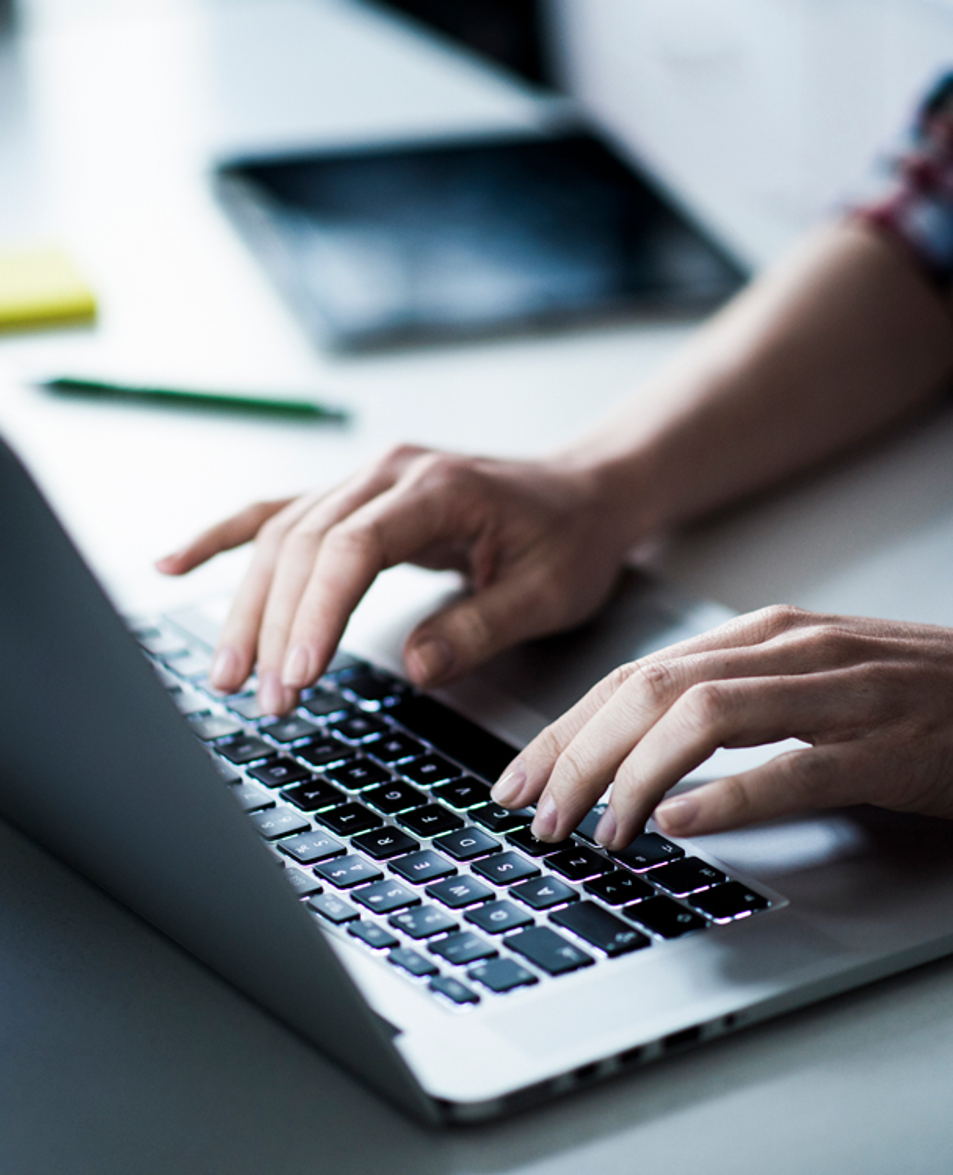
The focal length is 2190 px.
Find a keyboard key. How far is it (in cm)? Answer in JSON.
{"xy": [453, 735], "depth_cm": 71.4}
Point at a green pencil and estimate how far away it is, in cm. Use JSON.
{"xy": [196, 398], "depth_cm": 97.2}
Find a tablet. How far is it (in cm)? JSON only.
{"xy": [471, 238], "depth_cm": 113.1}
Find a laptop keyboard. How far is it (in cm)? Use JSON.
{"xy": [431, 834], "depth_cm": 65.4}
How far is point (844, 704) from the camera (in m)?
0.64
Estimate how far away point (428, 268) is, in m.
1.09
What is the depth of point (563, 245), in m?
1.12
